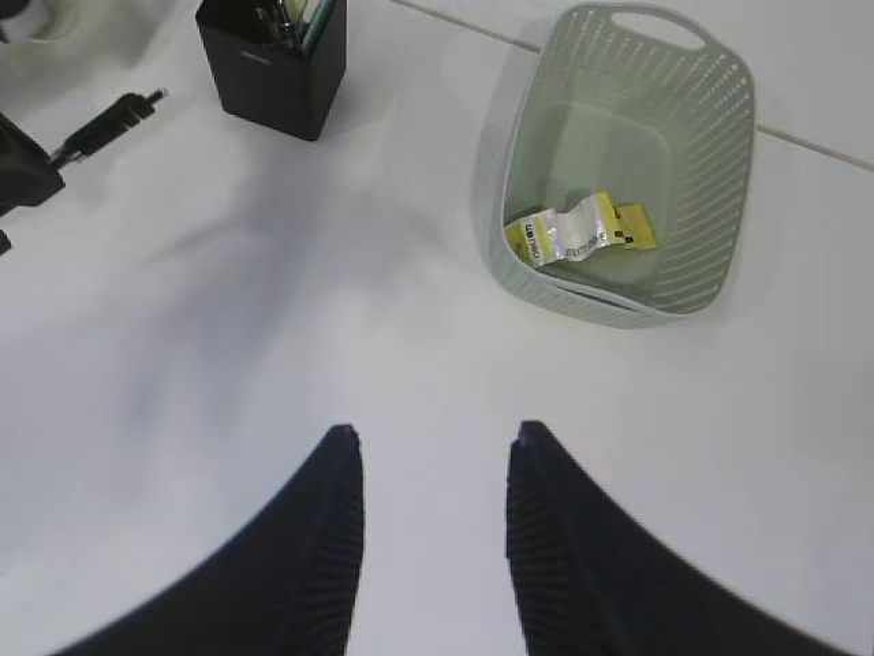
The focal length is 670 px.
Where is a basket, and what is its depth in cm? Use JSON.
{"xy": [638, 116], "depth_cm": 54.0}
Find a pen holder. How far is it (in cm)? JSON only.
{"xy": [275, 88], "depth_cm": 45.0}
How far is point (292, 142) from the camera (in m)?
0.507
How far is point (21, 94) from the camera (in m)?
0.493
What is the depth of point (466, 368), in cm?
47.5
